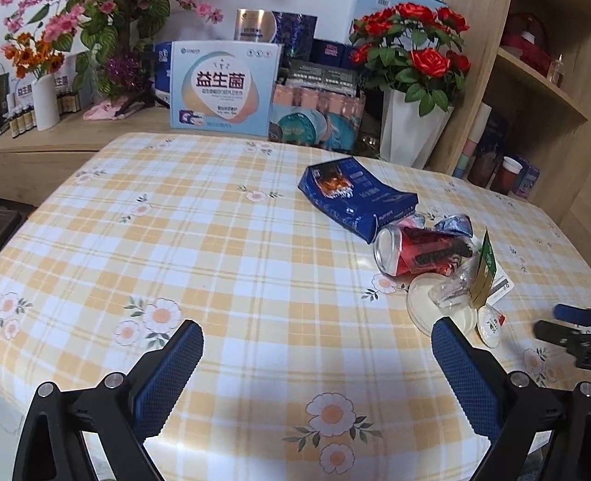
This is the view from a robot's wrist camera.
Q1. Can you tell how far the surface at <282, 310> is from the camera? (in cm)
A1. 26.8 cm, roughly.

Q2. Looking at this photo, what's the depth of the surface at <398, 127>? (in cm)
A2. The depth is 58.6 cm.

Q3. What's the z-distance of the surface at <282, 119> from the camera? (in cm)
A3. Close to 57.9 cm.

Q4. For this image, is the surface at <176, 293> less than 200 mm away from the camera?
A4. No.

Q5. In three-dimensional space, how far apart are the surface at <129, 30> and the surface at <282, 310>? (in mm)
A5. About 978 mm.

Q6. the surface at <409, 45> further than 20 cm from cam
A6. Yes.

